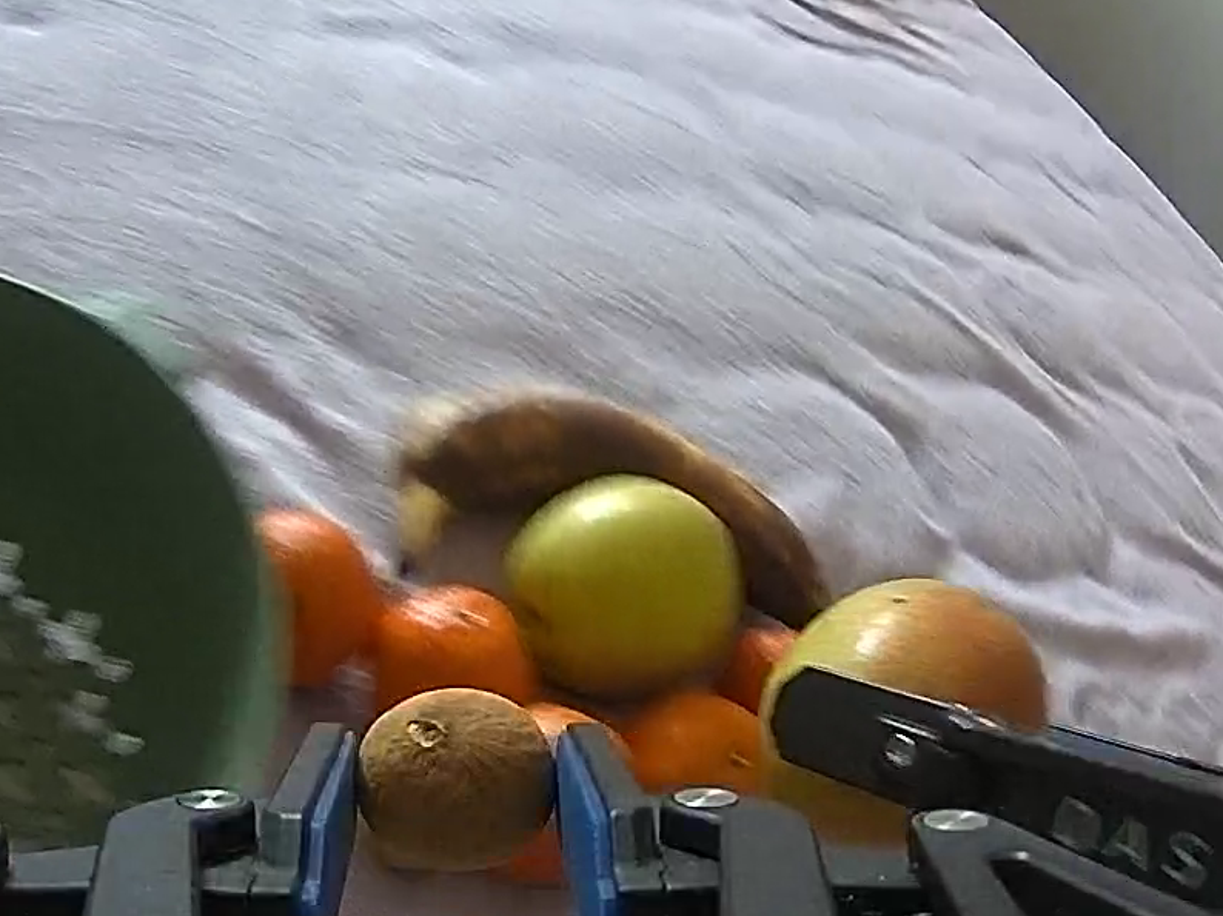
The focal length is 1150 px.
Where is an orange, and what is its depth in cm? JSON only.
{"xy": [316, 595], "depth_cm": 29.4}
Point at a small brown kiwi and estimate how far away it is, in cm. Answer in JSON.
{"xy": [459, 781], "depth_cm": 14.6}
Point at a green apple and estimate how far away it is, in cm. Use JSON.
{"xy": [624, 590], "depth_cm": 31.9}
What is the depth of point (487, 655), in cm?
30.1
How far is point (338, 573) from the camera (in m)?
0.30
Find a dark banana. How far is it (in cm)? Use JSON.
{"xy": [586, 447], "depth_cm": 36.1}
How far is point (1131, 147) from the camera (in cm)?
167.0
